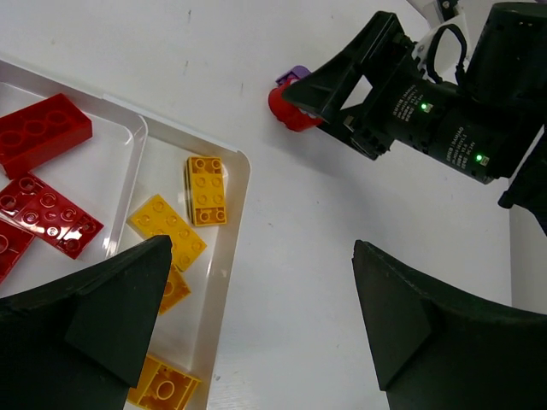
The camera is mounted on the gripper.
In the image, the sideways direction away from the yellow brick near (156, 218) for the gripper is right.
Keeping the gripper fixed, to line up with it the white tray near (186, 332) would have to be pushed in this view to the right.
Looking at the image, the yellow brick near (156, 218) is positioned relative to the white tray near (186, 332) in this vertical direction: up.
